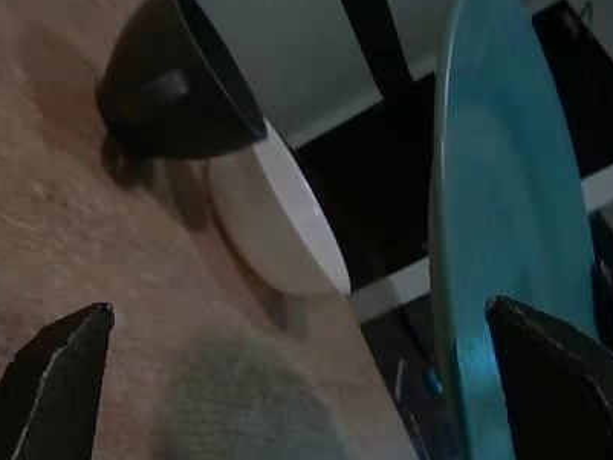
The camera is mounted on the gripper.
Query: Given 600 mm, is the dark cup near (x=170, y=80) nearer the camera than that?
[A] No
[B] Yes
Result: B
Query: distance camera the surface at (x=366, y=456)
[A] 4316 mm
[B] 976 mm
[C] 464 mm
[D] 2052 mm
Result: C
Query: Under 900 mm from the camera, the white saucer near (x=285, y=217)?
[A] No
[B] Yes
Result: B
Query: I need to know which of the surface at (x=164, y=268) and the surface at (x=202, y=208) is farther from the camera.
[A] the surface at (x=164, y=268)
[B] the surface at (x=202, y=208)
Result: B
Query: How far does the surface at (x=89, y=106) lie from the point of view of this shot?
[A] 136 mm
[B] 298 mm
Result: B
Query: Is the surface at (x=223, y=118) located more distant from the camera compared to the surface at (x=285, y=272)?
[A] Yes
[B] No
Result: B
